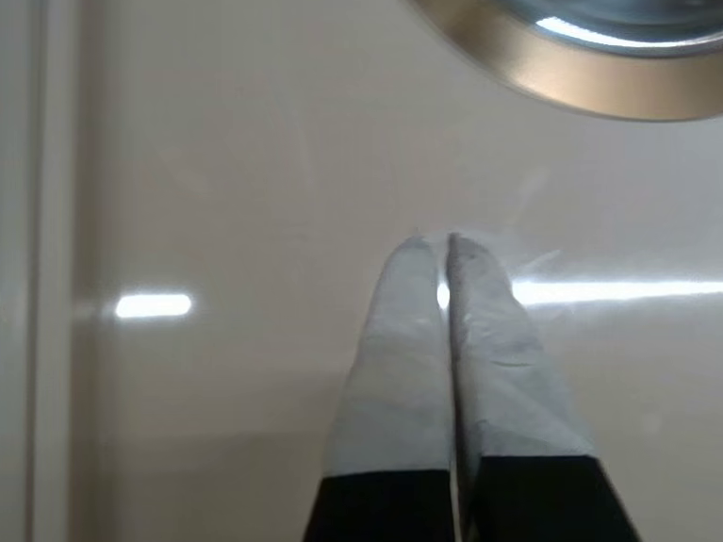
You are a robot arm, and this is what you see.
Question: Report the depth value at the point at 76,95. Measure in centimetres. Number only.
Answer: 31.2

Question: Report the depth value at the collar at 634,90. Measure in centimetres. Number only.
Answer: 32.2

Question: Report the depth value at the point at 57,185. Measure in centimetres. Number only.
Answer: 29.8

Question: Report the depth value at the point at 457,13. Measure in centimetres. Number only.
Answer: 32.4

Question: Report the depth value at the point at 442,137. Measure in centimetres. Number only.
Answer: 31.8

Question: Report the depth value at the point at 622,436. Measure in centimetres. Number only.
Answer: 29.3

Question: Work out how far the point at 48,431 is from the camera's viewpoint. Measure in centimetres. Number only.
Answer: 28.1

